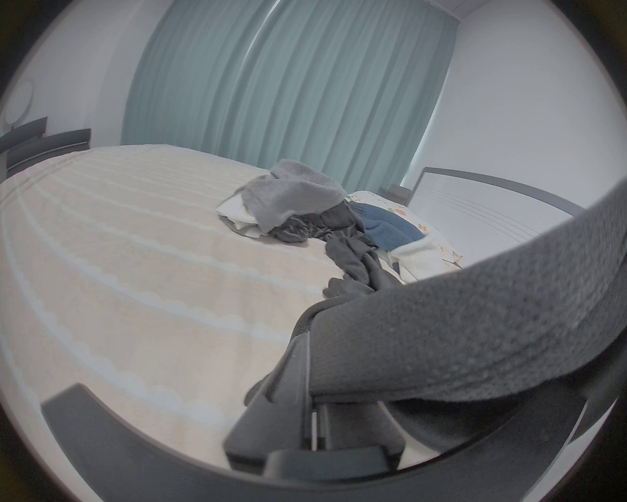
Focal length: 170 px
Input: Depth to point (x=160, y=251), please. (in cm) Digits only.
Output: 16.8
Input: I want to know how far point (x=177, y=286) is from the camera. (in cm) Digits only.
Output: 14.4
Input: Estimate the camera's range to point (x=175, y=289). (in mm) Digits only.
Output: 140
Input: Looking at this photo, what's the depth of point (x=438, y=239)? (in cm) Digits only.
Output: 64.0
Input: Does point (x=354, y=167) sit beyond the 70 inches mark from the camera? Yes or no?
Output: no
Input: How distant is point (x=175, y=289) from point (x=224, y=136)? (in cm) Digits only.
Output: 166.8
